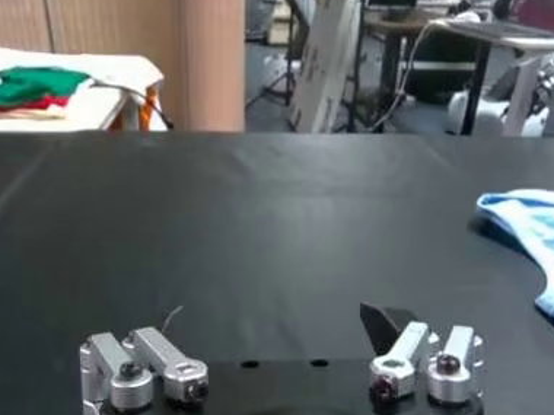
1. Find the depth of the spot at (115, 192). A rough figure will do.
about 51 centimetres
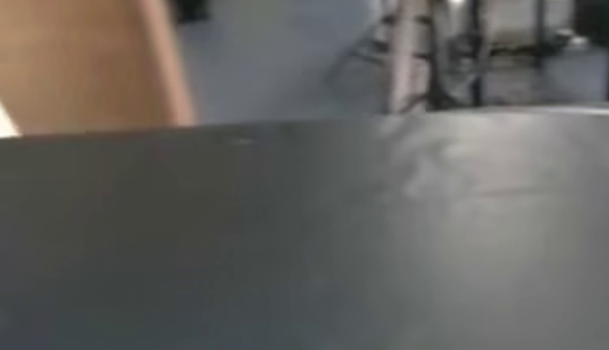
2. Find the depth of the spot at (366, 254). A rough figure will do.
about 33 centimetres
